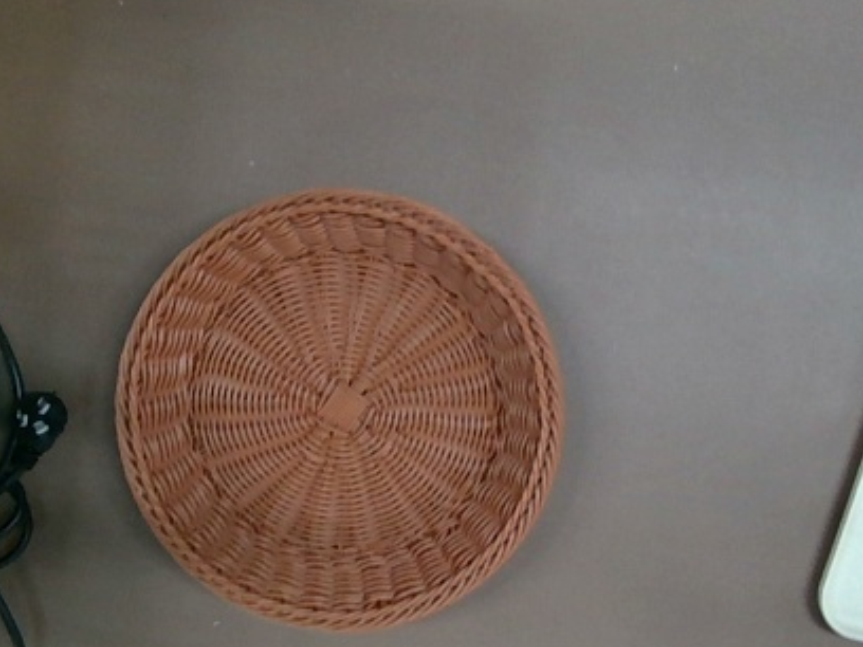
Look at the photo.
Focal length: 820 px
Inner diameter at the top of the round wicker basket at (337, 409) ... 27 centimetres
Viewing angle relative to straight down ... 3°
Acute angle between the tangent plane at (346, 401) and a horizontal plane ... 1°
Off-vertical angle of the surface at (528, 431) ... 30°
